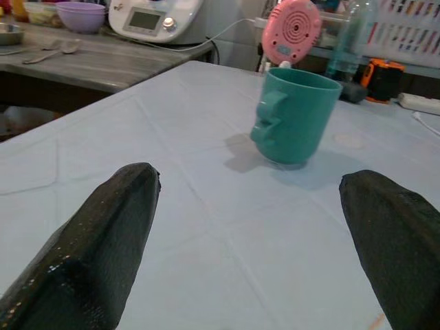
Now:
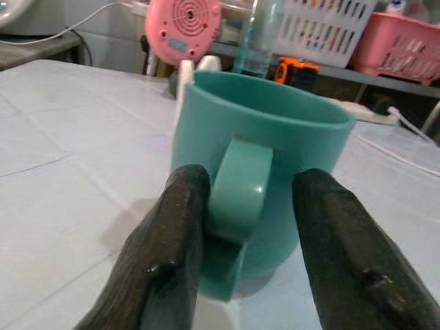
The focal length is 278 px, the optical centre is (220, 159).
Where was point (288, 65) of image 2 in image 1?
[375, 65]
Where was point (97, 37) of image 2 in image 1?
[226, 44]
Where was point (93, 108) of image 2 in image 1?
[224, 90]
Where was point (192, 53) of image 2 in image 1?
[294, 56]
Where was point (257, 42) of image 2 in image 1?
[350, 46]
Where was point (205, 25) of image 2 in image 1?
[307, 35]
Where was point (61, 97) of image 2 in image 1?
[206, 83]
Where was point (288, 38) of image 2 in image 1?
[380, 42]
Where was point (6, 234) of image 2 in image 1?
[194, 130]
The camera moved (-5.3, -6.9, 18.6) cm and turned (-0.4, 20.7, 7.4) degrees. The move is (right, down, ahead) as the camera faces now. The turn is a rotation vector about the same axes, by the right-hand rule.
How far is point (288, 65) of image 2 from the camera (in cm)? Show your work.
Match in image 1: (375, 65)
Lens distortion: small
Corrected for the turn = (375, 65) rotated by (0.4, -20.7, -7.4) degrees = (250, 62)
Shift in x = 250 - 288 = -38 px
Pixels from centre = 250 - 220 = 30 px
Depth = (focal length * move right - pixels from centre * move ahead) / shift = (278 * (-5.3) - 30 * 18.6) / (-38) = (-1473.4 - 558) / (-38) = -2031.4 / (-38) = 53.5 cm
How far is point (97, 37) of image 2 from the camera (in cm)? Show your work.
Match in image 1: (226, 44)
Lens distortion: small
Corrected for the turn = (226, 44) rotated by (0.4, -20.7, -7.4) degrees = (105, 40)
Shift in x = 105 - 97 = 8 px, too small to triangulate
Depth ~ 84.8 cm
